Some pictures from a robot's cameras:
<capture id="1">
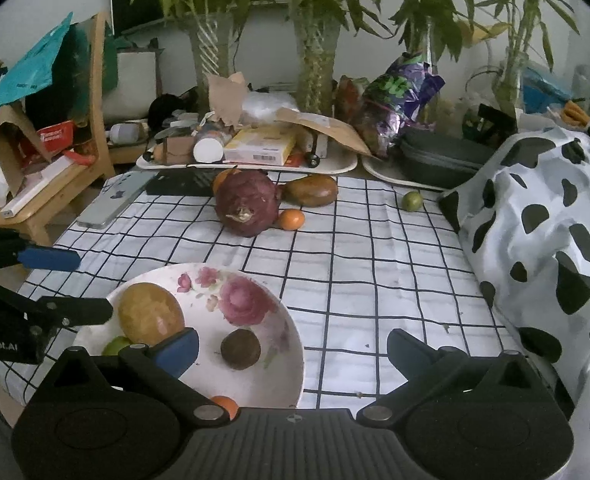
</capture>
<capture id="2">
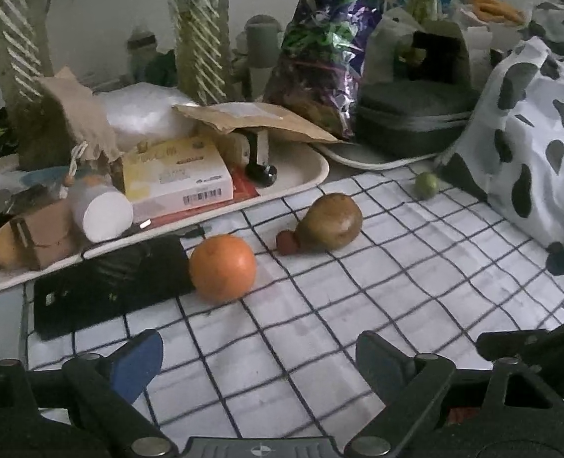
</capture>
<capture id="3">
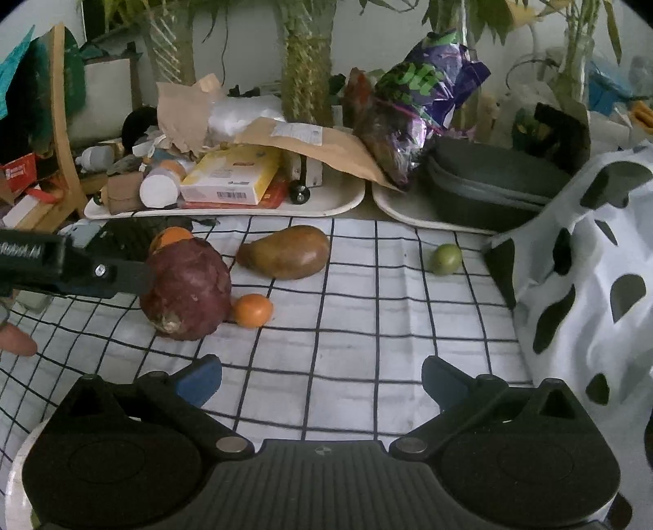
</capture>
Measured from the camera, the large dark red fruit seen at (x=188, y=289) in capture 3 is 193 millimetres away.
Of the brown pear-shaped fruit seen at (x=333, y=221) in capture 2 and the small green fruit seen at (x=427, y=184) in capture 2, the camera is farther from the small green fruit.
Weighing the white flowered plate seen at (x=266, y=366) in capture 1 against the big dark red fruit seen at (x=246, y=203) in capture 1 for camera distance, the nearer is the white flowered plate.
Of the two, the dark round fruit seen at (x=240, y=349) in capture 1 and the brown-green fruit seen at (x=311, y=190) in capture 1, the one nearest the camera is the dark round fruit.
